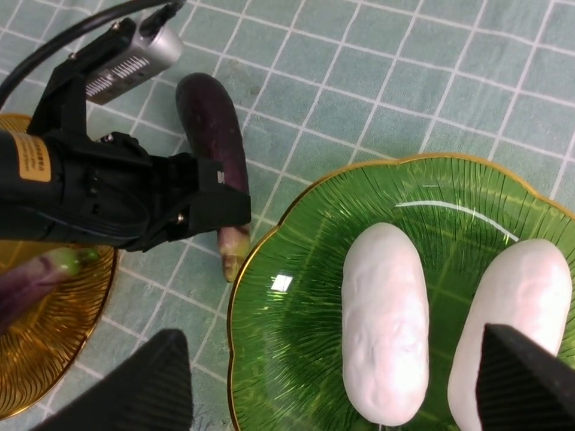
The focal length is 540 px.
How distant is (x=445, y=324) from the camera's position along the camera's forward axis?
0.36 m

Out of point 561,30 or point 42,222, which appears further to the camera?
point 561,30

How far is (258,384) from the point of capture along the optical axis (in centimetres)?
36.3

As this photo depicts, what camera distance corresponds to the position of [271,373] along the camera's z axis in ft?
1.22

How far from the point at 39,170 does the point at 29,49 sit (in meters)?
0.33

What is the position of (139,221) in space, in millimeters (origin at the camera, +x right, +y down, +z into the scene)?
(-84, 4, 313)

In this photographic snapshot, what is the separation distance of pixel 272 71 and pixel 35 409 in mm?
328

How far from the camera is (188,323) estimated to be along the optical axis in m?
0.41

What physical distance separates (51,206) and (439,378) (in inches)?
10.13

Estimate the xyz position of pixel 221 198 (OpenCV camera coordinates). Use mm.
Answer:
(-41, -11, 342)

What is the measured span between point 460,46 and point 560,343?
0.770ft

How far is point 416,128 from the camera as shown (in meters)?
0.41

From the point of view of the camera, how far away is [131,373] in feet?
0.31

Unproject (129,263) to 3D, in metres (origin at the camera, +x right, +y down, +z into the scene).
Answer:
(-0.127, 0.039, 0.442)

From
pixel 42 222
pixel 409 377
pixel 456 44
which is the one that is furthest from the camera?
pixel 456 44

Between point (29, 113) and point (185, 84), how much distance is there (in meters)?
0.17

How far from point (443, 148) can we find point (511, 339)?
315mm

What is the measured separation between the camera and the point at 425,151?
402mm

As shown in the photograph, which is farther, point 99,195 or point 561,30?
point 561,30

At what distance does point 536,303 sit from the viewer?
0.30 metres

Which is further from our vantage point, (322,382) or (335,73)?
(335,73)

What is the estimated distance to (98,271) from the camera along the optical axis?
444mm

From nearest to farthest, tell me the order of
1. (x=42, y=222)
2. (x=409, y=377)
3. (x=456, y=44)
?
(x=42, y=222), (x=409, y=377), (x=456, y=44)
